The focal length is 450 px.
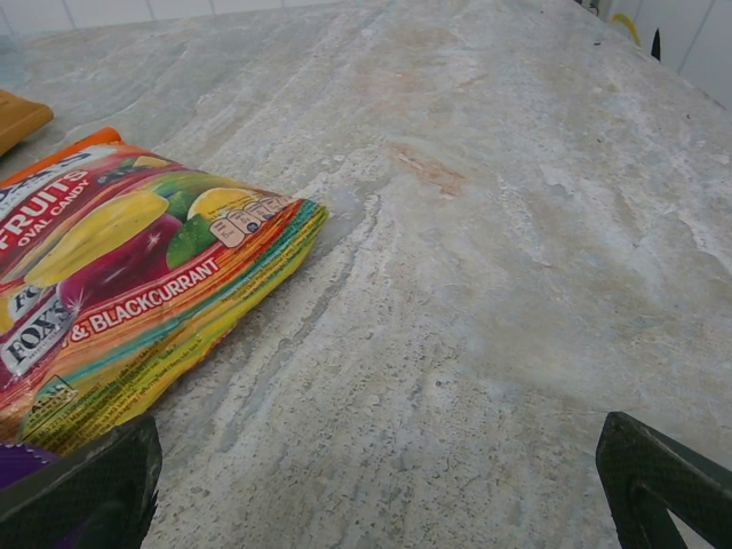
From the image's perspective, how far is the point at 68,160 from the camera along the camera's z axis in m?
0.21

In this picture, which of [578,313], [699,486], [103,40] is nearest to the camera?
[699,486]

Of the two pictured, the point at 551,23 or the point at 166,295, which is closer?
the point at 166,295

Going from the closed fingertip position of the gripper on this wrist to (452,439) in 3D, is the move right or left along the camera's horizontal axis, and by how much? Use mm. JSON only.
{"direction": "right", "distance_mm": 22}

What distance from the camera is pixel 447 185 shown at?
219 mm

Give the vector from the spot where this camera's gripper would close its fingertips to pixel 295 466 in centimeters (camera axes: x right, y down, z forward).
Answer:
(-2.4, 2.1, 3.6)

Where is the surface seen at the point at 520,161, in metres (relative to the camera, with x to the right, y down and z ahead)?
(0.078, -0.059, 0.231)

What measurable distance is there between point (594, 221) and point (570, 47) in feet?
0.67

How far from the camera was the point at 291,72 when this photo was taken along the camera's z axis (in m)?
0.32

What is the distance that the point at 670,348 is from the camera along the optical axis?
15.1 cm

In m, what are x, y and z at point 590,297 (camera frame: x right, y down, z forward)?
(0.083, 0.009, 0.167)

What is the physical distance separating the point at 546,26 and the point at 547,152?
191mm

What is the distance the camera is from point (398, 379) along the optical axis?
14.8 cm

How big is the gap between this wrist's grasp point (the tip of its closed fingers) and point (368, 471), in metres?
0.04

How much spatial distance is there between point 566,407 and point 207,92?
0.29 meters

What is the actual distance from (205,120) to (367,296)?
18.2 cm

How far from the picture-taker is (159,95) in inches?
12.16

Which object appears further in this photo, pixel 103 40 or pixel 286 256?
pixel 103 40

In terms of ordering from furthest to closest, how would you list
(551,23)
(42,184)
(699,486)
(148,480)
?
(551,23)
(42,184)
(148,480)
(699,486)

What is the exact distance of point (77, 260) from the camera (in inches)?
5.80

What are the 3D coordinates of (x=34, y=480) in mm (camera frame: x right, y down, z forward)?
(-50, 31, 66)

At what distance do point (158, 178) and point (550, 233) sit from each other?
6.51 inches

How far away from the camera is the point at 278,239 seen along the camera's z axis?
0.17 meters

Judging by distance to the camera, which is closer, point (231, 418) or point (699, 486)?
point (699, 486)

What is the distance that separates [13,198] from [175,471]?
0.454 feet

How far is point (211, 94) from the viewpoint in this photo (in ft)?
1.00

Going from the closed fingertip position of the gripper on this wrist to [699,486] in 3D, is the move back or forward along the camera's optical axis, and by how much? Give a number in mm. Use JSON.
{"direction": "back", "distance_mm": 29}
